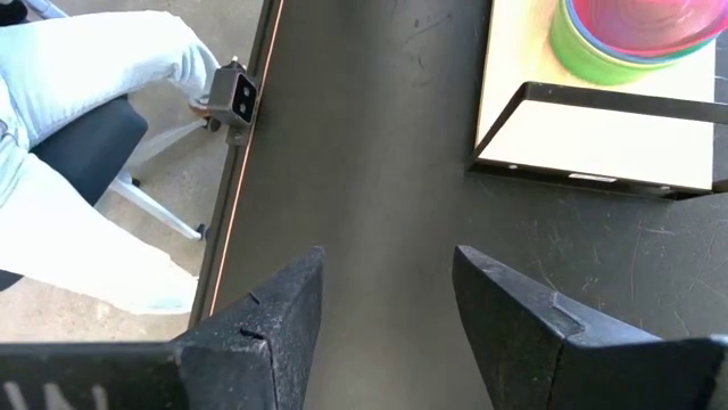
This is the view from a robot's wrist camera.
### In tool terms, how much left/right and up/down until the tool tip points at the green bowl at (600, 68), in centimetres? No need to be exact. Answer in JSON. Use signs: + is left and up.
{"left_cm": -18, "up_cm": 5}

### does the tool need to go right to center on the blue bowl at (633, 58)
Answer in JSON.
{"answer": true}

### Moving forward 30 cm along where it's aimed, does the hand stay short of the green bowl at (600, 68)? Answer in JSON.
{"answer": false}

